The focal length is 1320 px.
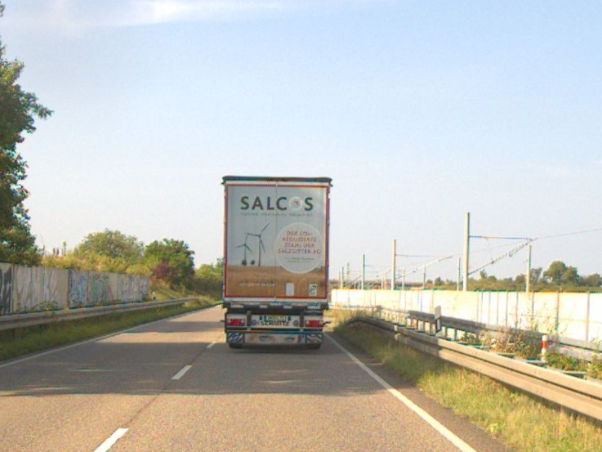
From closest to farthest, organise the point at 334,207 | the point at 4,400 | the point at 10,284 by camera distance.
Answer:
the point at 4,400
the point at 334,207
the point at 10,284

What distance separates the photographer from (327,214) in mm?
30639

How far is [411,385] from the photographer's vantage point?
2160 centimetres

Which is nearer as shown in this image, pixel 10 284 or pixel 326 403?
pixel 326 403

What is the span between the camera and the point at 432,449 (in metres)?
12.6

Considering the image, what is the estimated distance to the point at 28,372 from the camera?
23400 millimetres

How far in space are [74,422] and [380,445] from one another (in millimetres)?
3729

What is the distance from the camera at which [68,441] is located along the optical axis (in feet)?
42.0

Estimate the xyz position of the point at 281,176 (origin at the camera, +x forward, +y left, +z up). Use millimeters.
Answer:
(30891, 456, 1112)

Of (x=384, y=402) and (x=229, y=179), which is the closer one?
(x=384, y=402)

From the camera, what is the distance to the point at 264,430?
1427cm

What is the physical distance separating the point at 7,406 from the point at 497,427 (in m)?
6.28

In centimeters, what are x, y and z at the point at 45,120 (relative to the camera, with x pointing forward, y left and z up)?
(3101, 600, 234)

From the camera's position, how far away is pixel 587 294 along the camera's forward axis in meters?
48.4

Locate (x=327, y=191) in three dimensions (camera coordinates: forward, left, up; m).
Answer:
(30.63, -0.60, 0.75)

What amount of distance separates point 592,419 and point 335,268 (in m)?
17.3

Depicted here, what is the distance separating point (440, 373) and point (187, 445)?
1009cm

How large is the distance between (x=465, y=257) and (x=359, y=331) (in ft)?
131

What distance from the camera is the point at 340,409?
55.0ft

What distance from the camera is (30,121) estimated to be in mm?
31266

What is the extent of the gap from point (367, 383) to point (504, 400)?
543 centimetres

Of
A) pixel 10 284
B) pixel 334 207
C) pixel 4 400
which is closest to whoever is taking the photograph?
pixel 4 400
